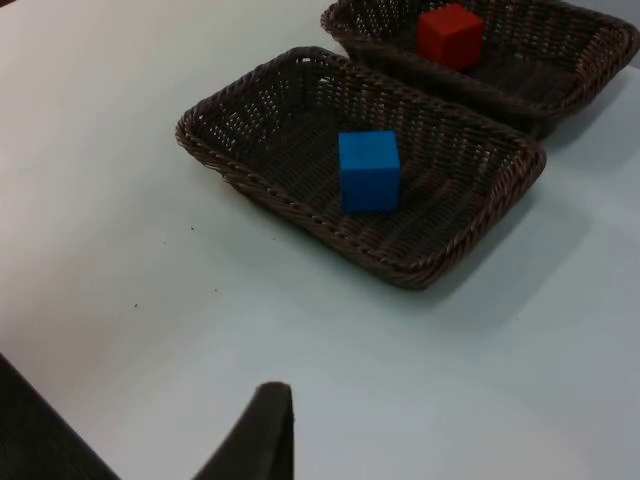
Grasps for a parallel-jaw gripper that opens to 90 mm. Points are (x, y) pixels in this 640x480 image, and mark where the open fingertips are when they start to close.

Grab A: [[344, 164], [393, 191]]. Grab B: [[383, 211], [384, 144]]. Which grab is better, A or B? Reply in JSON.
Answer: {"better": "B", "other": "too_narrow"}

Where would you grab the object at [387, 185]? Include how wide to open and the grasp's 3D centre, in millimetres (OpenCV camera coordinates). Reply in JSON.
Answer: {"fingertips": [[328, 179], [408, 174]], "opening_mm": 71, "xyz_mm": [44, -71, 536]}

